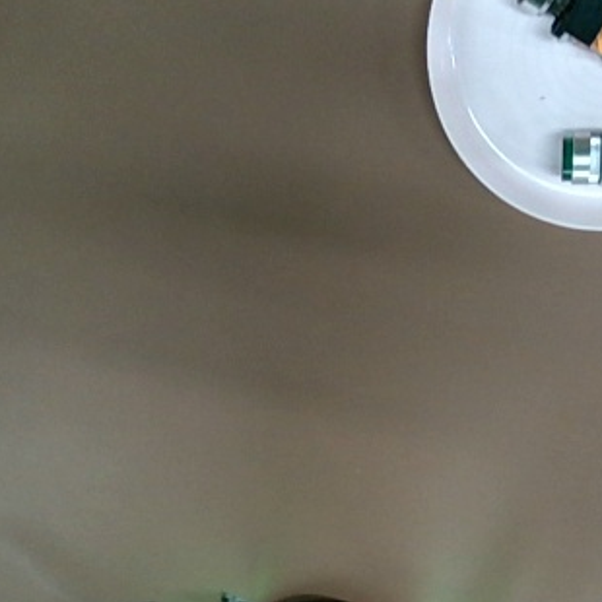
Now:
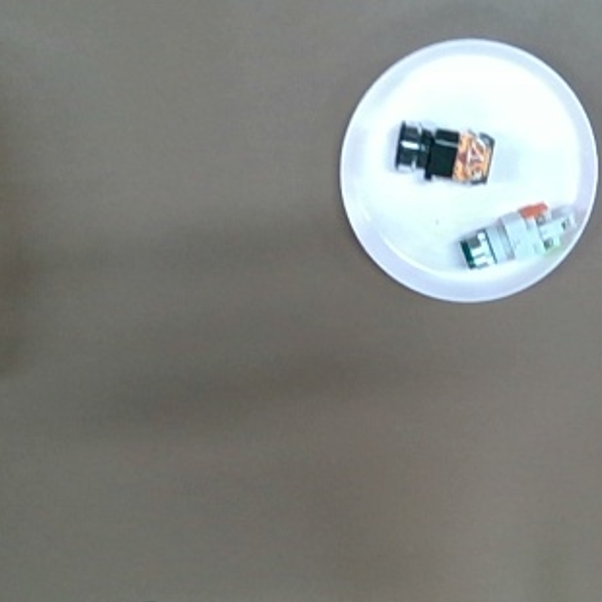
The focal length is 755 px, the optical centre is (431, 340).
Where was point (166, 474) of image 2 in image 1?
[96, 285]
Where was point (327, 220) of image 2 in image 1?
[397, 37]
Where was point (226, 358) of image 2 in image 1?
[208, 173]
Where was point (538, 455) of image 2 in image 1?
[547, 425]
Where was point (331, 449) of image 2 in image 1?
[304, 329]
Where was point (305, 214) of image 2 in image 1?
[371, 20]
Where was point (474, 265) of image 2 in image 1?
[570, 176]
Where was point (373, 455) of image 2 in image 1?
[353, 354]
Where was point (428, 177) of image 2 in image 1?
[556, 33]
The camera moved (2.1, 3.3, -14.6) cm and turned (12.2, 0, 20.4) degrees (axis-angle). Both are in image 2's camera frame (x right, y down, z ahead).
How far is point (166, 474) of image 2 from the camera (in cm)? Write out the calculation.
In image 1: (96, 285)
Lens distortion: small
Without the rotation = (96, 285) rotated by (-12.2, 0, -20.4) degrees = (119, 567)
Parallax in y = 567 − 474 = 93 px
Pixels from centre = 567 − 340 = 227 px
Depth = (focal length × move down − pixels from centre × move ahead) / parallax = (755 × 3.3 − 227 × (-14.6)) / 93 = (2491.5 − (-3314.2)) / 93 = 5805.7 / 93 = 62.4 cm
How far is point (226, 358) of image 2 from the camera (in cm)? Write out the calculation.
In image 1: (208, 173)
Lens distortion: small
Without the rotation = (208, 173) rotated by (-12.2, 0, -20.4) degrees = (195, 420)
Parallax in y = 420 − 358 = 62 px
Pixels from centre = 420 − 340 = 80 px
Depth = (focal length × move down − pixels from centre × move ahead) / parallax = (755 × 3.3 − 80 × (-14.6)) / 62 = (2491.5 − (-1168)) / 62 = 3659.5 / 62 = 59.0 cm
